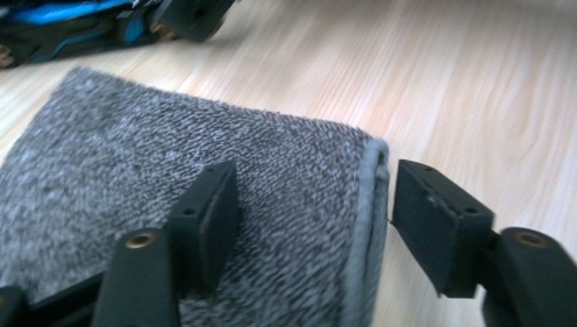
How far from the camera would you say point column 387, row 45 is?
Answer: 166 mm
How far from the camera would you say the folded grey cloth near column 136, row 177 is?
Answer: 108 mm
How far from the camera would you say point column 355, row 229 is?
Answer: 96 mm
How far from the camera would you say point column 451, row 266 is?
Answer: 68 mm
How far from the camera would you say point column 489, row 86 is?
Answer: 153 mm
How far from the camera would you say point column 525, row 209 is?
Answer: 128 mm
